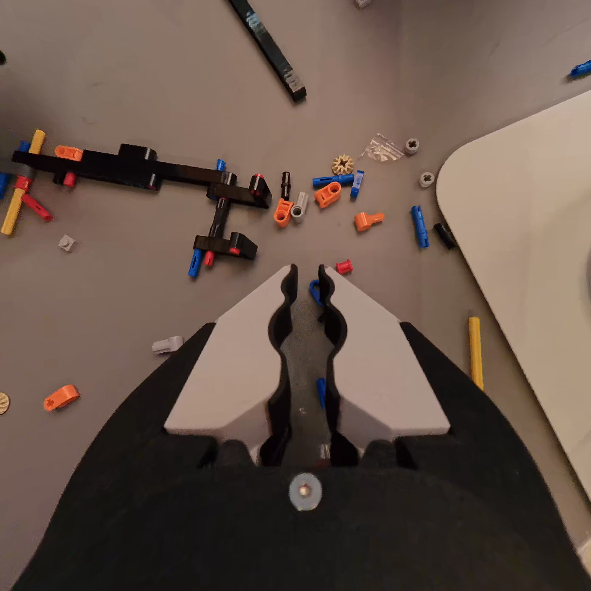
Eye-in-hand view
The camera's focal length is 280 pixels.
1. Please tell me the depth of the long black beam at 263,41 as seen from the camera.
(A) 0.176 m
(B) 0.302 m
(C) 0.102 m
(A)
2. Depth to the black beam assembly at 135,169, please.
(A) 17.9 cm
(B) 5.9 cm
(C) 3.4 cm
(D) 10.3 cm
(A)
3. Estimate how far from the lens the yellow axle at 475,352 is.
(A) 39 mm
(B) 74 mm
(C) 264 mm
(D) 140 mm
(D)
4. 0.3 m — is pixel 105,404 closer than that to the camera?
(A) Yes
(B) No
(A)
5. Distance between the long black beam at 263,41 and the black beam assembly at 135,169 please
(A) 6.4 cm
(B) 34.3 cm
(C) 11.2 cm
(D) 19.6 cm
(C)
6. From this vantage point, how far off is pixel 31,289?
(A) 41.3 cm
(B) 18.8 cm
(B)
